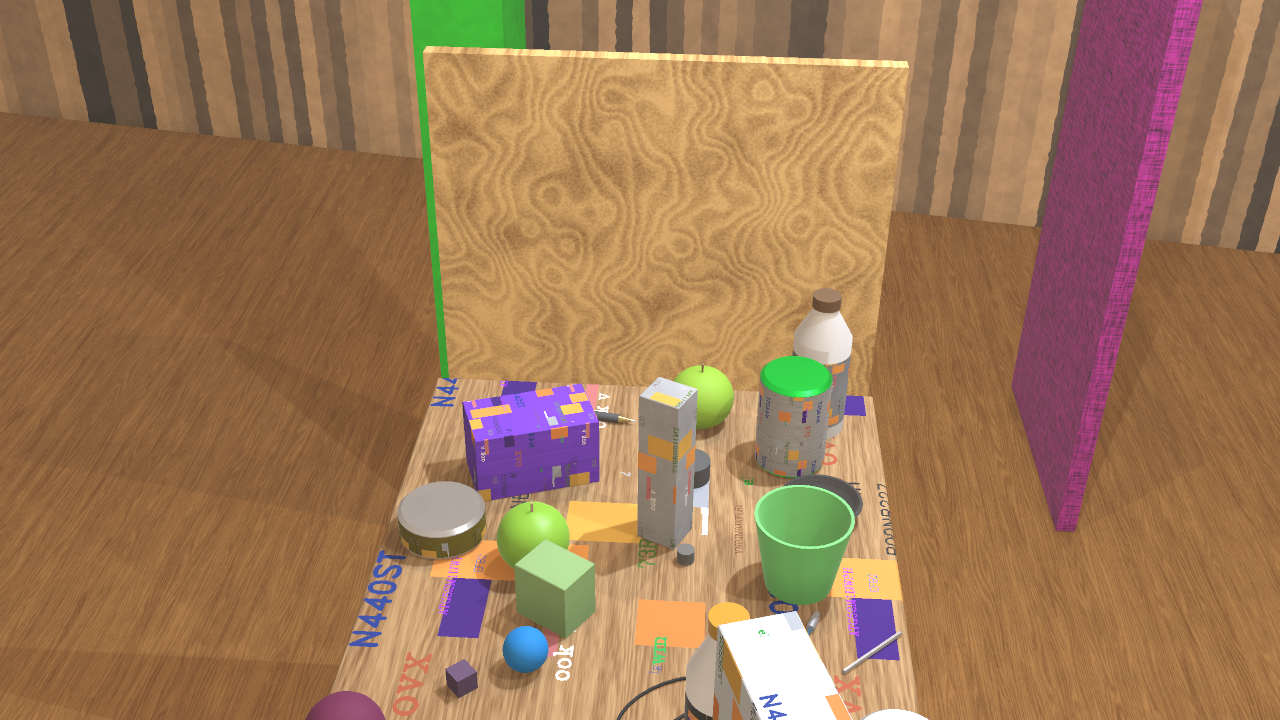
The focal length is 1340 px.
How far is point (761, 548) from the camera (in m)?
1.231
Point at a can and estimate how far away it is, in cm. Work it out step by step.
Pixel: (792, 416)
Edges: (757, 413), (827, 420)
Span in the image = √((827 − 757)² + (420 − 413)²) = 70 px
Physical span ≈ 7.1 cm
Depth = focal length × physical span ÷ span in the image = 1340 × 7.1 ÷ 70 = 135.9 cm
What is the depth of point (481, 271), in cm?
159.7
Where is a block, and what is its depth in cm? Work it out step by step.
Pixel: (555, 588)
Edges: (515, 568), (594, 608)
Span in the image = √((594 − 515)² + (608 − 568)²) = 89 px
Physical span ≈ 8.3 cm
Depth = focal length × physical span ÷ span in the image = 1340 × 8.3 ÷ 89 = 125.0 cm
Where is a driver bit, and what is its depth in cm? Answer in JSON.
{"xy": [871, 652], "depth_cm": 118.8}
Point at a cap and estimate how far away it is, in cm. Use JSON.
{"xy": [685, 554], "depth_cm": 128.1}
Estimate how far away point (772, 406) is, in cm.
136.2
